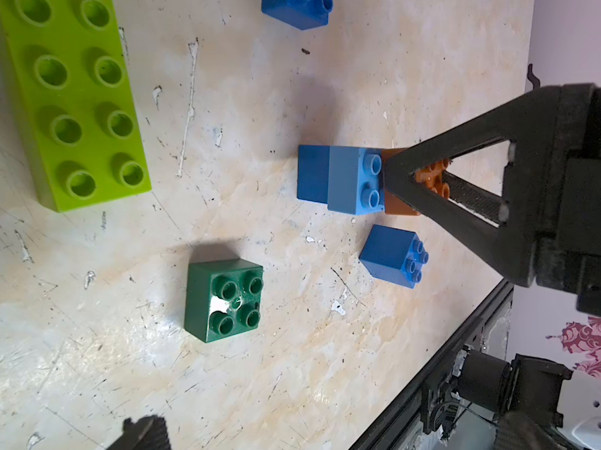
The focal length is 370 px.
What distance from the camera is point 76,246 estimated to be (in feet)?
0.487

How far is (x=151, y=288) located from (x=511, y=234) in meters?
0.152

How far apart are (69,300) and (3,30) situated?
8.7 centimetres

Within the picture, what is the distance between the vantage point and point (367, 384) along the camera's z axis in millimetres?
334

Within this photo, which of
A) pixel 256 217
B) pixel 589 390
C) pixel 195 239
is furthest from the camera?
pixel 589 390

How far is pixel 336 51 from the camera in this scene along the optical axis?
241 mm

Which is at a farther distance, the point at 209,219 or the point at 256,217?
the point at 256,217

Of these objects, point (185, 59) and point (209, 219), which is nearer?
point (185, 59)

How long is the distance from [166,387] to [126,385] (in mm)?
20

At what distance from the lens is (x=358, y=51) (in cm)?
25.7

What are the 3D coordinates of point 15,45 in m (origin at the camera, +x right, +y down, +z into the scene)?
(-0.080, -0.048, 0.112)

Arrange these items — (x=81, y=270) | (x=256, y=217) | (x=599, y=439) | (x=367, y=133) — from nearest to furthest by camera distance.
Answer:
1. (x=81, y=270)
2. (x=256, y=217)
3. (x=367, y=133)
4. (x=599, y=439)

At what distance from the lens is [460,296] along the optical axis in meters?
0.495

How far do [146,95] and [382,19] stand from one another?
19.2cm

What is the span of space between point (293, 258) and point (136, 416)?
0.114 metres

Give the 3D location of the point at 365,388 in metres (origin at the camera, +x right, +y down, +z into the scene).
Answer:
(0.061, 0.140, 0.333)

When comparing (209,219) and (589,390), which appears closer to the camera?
(209,219)

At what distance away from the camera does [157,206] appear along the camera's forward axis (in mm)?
169

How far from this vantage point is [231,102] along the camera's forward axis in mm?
189

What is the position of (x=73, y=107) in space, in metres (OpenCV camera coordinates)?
(-0.071, -0.035, 0.124)

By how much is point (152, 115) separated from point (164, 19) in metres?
0.038

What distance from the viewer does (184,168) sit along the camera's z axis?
17.5 centimetres

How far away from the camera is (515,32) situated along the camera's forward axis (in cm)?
51.3
